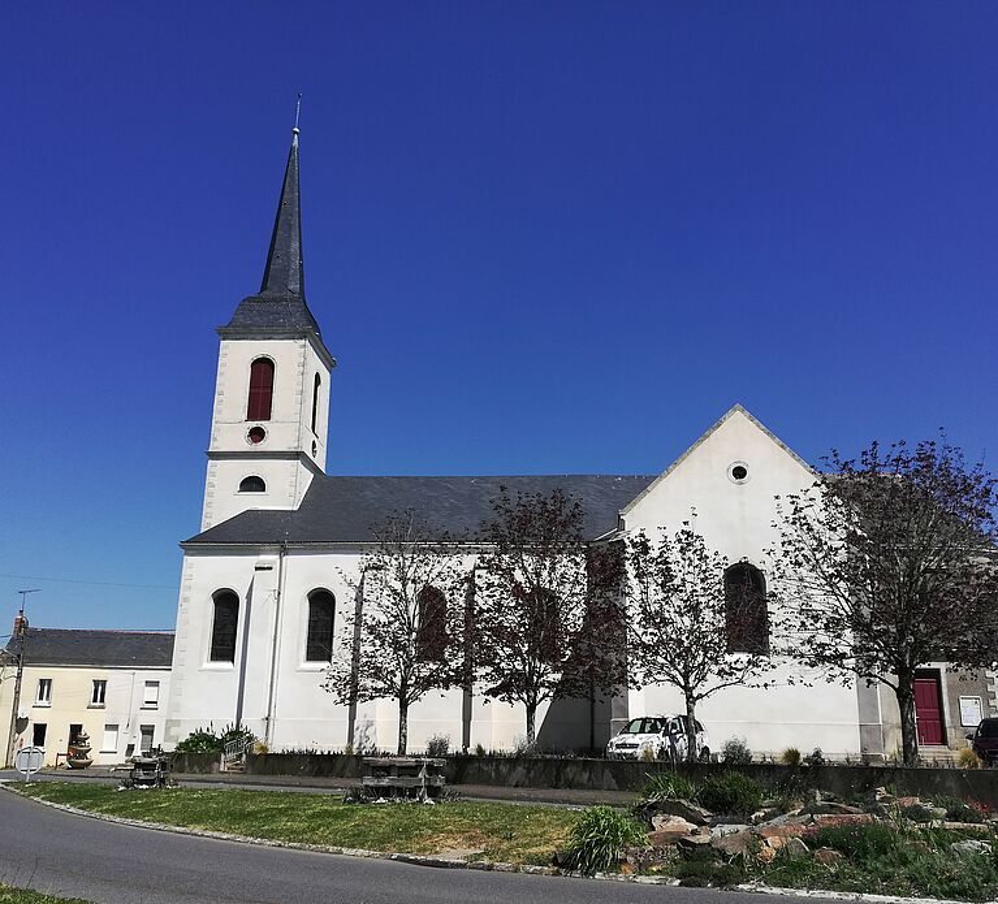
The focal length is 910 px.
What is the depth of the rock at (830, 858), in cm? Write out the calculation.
Edges: (814, 851), (841, 862)
Actual span ≈ 35.3 cm
Apparent span = √((841 - 814)² + (862 - 851)²) = 29 px
Depth = focal length · actual span / apparent span = 910 · 35.3 / 29 = 1107.7 cm
